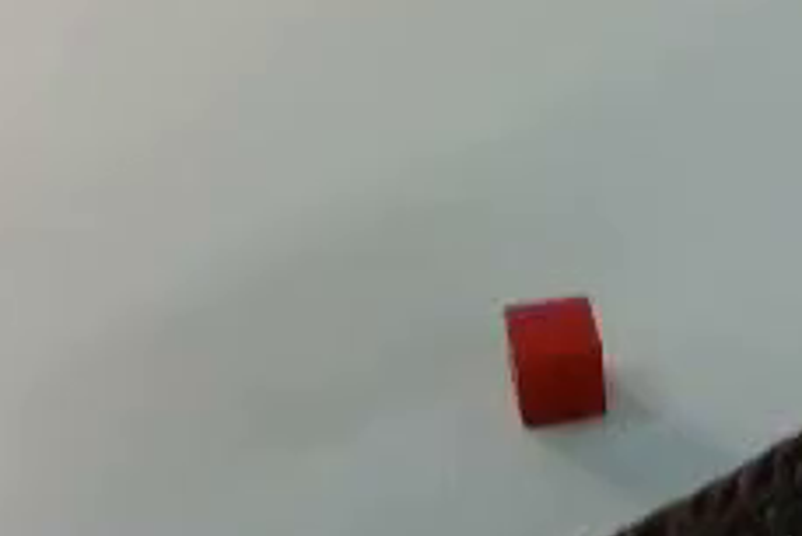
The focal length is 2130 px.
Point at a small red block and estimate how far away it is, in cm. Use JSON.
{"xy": [555, 334], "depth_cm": 68.4}
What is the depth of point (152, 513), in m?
0.674
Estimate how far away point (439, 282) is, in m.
0.763
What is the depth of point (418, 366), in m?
0.725
